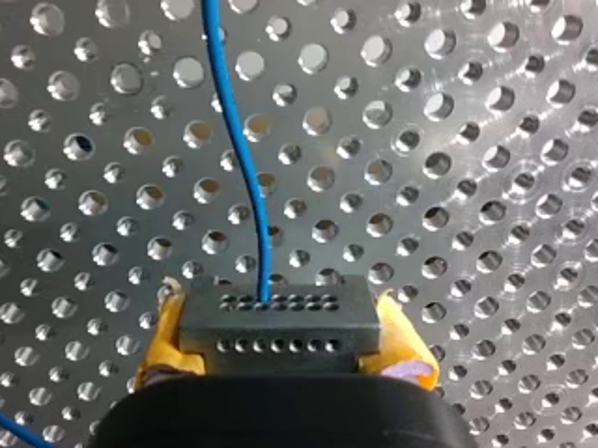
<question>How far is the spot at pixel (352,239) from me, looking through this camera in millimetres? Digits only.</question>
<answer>208</answer>
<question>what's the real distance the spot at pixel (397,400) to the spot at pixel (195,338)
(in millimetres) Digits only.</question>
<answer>51</answer>
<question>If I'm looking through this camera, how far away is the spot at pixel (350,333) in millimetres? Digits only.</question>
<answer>115</answer>
